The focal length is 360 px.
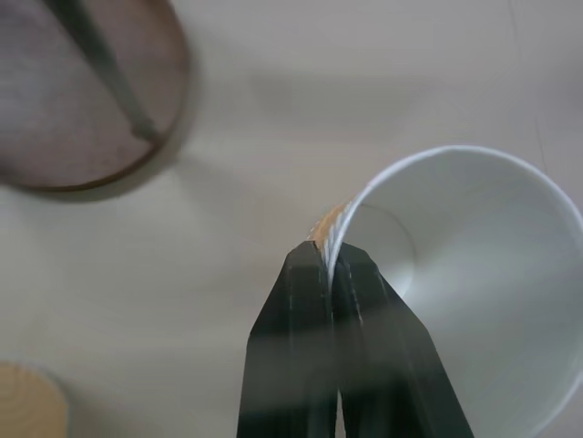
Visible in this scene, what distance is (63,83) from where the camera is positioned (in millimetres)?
159

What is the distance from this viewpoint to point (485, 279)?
0.112 m

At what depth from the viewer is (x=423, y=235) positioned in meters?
0.140

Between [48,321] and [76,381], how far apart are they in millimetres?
30

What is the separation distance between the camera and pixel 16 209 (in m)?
0.156

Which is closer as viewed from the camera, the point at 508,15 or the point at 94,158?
the point at 94,158

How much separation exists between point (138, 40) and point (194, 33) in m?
0.028

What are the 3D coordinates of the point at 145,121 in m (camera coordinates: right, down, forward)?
(-0.066, -0.045, 0.166)

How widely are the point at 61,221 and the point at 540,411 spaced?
0.601 feet

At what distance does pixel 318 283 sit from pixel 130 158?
12.8 centimetres

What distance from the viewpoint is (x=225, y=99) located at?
0.600ft

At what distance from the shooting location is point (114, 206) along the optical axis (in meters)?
0.168

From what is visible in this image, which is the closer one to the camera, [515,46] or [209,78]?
[209,78]

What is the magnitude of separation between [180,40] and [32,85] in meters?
0.069

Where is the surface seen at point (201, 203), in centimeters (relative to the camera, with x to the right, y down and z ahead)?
(-4.2, -0.8, 17.9)

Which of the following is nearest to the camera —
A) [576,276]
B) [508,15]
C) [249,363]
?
[249,363]

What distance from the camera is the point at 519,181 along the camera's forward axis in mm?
81

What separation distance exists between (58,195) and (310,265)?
5.50 inches

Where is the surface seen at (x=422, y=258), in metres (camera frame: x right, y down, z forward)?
(0.055, 0.016, 0.145)

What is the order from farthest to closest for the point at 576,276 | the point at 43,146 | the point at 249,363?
the point at 43,146 → the point at 576,276 → the point at 249,363

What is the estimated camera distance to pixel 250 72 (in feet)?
0.611

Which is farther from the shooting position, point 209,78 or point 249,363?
point 209,78

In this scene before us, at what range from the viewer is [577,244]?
0.083 metres
